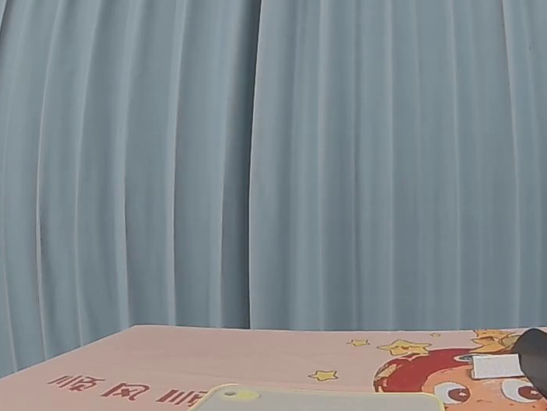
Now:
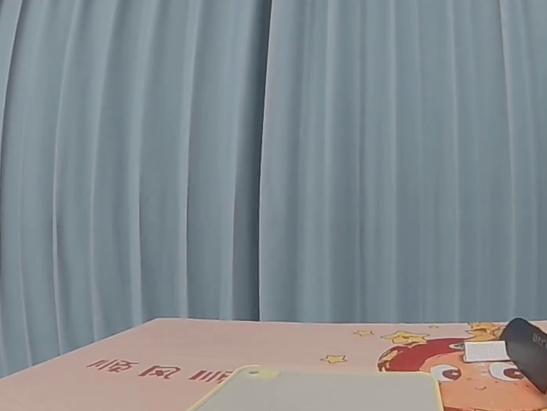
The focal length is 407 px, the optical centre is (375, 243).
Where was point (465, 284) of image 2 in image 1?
[466, 287]
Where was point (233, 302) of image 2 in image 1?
[222, 306]
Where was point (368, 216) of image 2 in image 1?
[364, 215]
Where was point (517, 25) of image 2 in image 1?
[519, 14]
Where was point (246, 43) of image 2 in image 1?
[235, 34]
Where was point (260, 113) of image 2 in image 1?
[249, 106]
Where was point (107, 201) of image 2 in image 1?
[91, 201]
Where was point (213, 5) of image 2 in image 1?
out of view
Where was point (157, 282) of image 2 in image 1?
[145, 284]
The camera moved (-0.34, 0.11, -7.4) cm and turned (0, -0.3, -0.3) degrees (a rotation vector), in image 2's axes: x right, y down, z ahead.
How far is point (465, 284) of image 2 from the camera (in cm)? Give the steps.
Match in image 1: (466, 287)
Lens distortion: small
Without the rotation = (466, 287) rotated by (0, 0.3, 0.3) degrees = (468, 288)
Disparity in y = 288 − 284 = 4 px, too small to triangulate
Estimated depth ≈ 128.8 cm
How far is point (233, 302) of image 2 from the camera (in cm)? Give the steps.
Match in image 1: (222, 306)
Lens distortion: too large to triangulate
Estimated depth ≈ 126.4 cm
